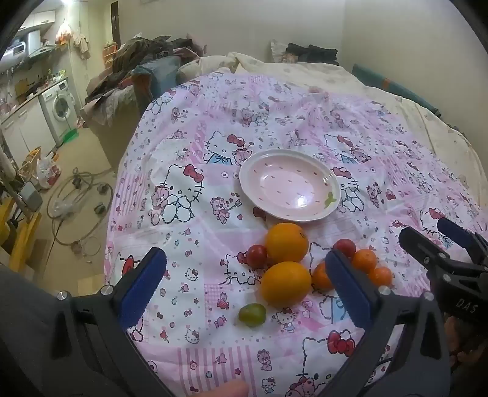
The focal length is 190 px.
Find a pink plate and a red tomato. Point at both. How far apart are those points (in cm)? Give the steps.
Pink plate: at (288, 183), depth: about 37.5 cm
Red tomato: at (256, 255), depth: about 24.2 cm
Gap in the image plane: about 12.8 cm
Depth gap = 37.5 - 24.2 = 13.3 cm
Total distance = sqrt(gap in the image plane^2 + depth gap^2) = sqrt(12.8^2 + 13.3^2) = 18.5 cm
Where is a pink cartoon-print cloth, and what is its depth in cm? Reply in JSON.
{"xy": [180, 200], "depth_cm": 30.5}
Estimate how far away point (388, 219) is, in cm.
31.5
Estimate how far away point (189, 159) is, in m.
0.37
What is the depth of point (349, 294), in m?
0.07
